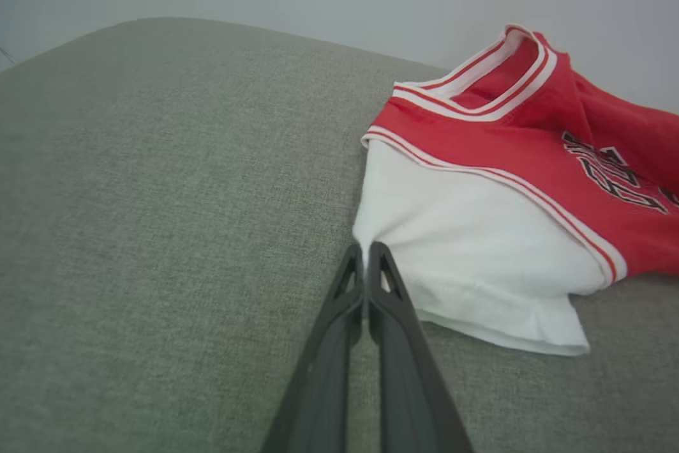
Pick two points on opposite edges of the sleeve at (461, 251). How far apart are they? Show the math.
True span ≈ 11.1 cm
Edges: (357, 213), (576, 294)
Span in pixels = √((576 - 357)² + (294 - 213)²) = 233 px
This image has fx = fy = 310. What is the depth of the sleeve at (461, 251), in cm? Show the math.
Distance = focal length × true span / span in pixels = 310 × 11.1 / 233 = 14.8 cm
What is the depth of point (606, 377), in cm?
12.3
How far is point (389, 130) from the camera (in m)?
0.19
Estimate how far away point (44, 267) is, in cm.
11.8
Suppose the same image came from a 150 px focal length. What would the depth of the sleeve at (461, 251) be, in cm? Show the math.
Distance = focal length × true span / span in pixels = 150 × 11.1 / 233 = 7.1 cm
